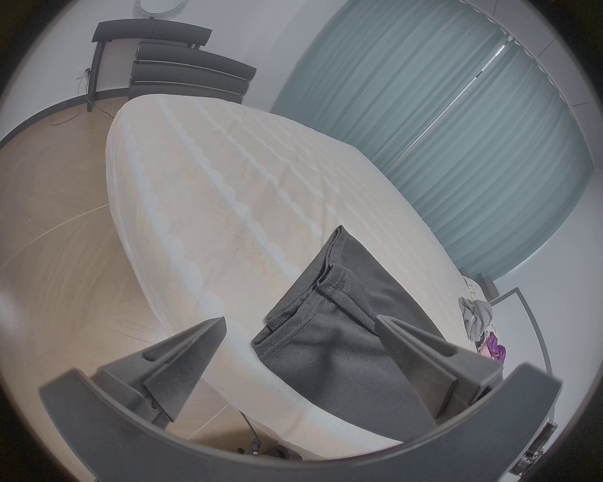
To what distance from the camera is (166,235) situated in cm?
11.2

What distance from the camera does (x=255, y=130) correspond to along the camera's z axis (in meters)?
0.31

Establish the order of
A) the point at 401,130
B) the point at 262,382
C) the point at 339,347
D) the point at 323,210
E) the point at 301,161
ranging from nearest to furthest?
the point at 262,382 < the point at 339,347 < the point at 323,210 < the point at 301,161 < the point at 401,130

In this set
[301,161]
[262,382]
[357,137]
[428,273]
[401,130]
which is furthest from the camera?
[357,137]

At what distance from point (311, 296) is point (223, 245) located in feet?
0.30

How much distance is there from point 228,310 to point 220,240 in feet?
0.20

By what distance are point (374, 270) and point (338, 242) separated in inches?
2.79

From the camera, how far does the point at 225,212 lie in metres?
0.15

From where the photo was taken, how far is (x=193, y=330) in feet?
0.22

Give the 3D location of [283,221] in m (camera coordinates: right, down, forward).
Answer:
(-0.021, -0.024, 0.193)

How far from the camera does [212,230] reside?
0.448 ft

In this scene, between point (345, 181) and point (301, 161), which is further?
point (345, 181)

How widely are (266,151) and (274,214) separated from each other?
6.33 inches

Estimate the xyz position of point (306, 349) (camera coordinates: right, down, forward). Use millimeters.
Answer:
(4, 86, 116)

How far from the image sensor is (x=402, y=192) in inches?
55.51

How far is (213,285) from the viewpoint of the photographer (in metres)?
0.11

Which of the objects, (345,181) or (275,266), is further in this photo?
(345,181)

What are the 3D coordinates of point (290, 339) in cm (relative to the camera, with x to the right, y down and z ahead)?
(-0.8, 7.7, 11.7)

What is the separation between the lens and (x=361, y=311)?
16.0 centimetres

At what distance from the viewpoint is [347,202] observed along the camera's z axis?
0.34m

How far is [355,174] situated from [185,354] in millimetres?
613

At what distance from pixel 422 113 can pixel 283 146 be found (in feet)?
5.45

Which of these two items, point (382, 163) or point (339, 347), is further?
point (382, 163)
